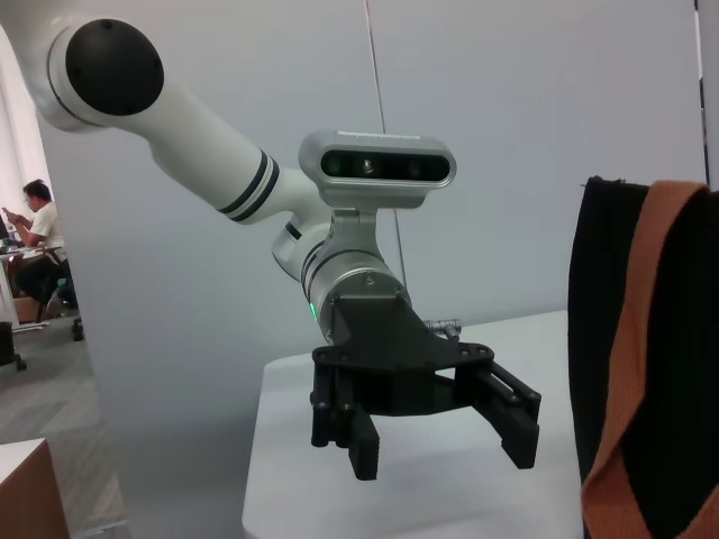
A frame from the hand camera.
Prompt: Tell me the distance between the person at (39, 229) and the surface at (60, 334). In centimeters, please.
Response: 70.1cm

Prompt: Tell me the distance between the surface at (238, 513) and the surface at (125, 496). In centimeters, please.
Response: 14.1cm

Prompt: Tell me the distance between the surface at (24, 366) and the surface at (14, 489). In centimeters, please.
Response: 292.1cm

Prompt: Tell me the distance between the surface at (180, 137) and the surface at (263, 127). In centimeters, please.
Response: 34.0cm

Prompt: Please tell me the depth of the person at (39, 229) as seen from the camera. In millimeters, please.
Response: 4503mm

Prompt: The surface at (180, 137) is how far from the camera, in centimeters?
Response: 46.6cm

